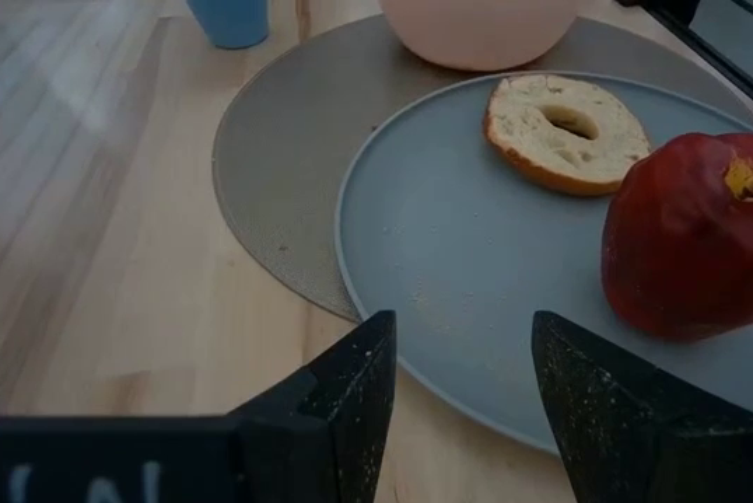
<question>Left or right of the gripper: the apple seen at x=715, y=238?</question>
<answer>right</answer>
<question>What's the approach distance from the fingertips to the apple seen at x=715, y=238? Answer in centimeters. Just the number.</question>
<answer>4.3</answer>
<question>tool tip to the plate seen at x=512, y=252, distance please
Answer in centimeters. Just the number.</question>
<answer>13.4</answer>
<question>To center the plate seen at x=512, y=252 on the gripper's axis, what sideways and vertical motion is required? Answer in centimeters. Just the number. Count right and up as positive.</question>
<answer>3.2, -2.4</answer>
